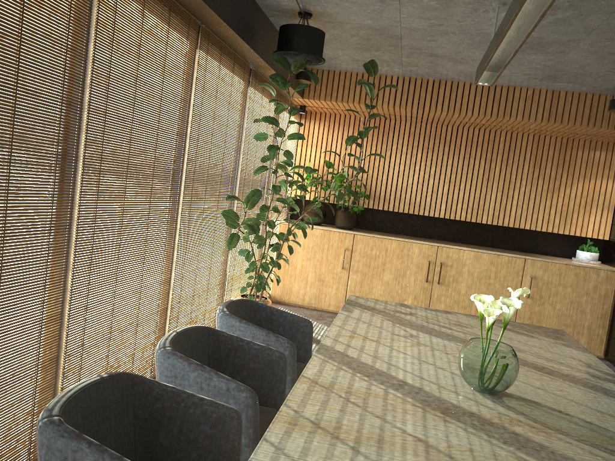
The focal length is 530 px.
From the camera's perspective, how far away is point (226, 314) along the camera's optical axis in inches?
142

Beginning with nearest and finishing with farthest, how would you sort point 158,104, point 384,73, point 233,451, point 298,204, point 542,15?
point 233,451
point 542,15
point 158,104
point 384,73
point 298,204

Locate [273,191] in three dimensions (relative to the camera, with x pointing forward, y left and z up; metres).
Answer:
(5.63, 0.36, 0.41)

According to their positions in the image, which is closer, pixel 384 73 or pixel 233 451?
pixel 233 451

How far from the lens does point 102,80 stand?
3.19m

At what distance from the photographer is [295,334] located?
13.4 ft

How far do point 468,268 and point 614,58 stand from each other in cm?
339

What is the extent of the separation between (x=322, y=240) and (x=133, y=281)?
4437mm

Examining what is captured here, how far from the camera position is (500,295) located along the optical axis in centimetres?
765

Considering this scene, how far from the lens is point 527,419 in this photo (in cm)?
239

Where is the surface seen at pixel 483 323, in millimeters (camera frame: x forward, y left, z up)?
(4318, -1424, -752)

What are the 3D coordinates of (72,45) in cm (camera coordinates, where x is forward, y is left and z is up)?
(288, 127, 100)

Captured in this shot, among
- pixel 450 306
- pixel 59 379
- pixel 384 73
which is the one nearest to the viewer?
pixel 59 379

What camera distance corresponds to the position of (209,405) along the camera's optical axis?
7.65 ft

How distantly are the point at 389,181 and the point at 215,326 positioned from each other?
3.90 m

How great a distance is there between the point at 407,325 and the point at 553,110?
14.7 ft

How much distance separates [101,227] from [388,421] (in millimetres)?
2206

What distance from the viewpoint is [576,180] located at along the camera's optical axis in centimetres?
794

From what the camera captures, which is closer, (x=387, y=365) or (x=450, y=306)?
(x=387, y=365)

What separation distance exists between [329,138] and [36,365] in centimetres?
634

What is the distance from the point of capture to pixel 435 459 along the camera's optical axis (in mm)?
1905

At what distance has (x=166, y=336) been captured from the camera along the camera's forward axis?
2885 millimetres

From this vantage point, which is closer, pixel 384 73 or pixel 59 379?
pixel 59 379
